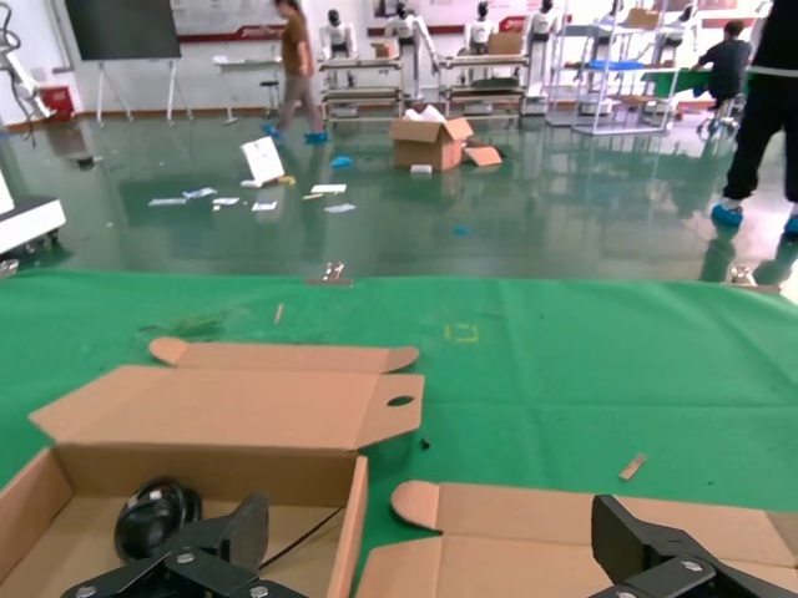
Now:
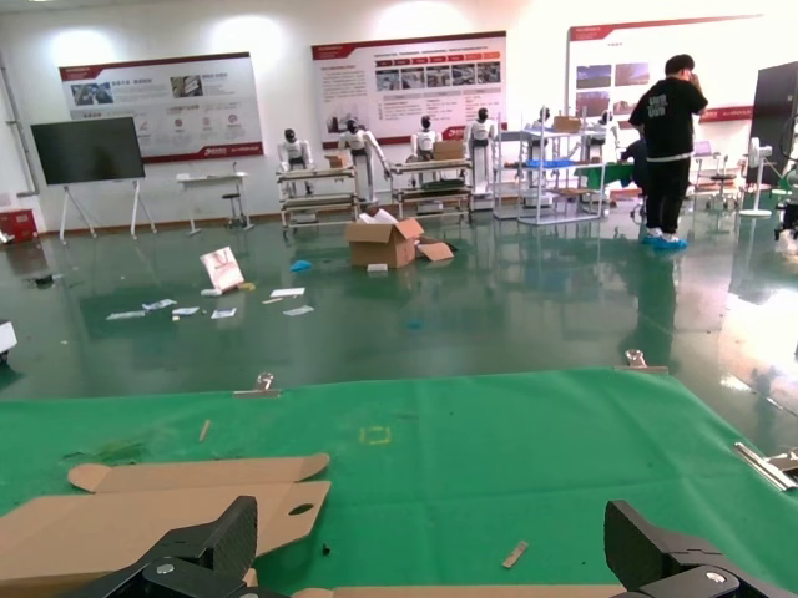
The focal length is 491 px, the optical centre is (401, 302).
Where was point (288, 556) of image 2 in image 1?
[386, 446]
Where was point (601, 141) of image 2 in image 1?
[677, 42]
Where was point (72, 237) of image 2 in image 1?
[110, 119]
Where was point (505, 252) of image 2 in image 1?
[553, 162]
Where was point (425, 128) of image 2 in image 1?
[481, 17]
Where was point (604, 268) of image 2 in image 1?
[656, 186]
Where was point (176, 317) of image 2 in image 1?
[217, 206]
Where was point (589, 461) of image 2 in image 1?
[702, 378]
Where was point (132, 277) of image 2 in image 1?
[171, 163]
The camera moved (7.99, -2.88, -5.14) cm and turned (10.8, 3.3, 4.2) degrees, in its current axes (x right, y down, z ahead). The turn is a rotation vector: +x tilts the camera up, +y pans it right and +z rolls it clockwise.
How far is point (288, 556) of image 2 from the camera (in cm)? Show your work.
In image 1: (386, 446)
Lens distortion: small
Corrected for the turn = (386, 446) rotated by (-10.8, -3.3, -4.2) degrees = (370, 556)
Disparity in x = 370 - 288 = 82 px
Pixels from centre = 370 - 401 = -31 px
Depth = (focal length * move right - pixels from centre * move ahead) / disparity = (491 * 7.99 - (-31) * (-5.14)) / 82 = (3923.09 - 159.34) / 82 = 3763.75 / 82 = 45.9 cm
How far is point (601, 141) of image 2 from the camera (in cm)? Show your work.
In image 1: (677, 42)
Lens distortion: small
Corrected for the turn = (677, 42) rotated by (-10.8, -3.3, -4.2) degrees = (607, 140)
Disparity in x = 607 - 601 = 6 px, too small to triangulate
Depth: about 620.3 cm
